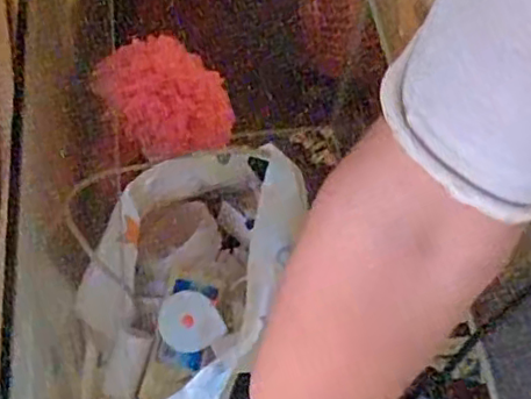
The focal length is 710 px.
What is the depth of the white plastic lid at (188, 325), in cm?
61.2
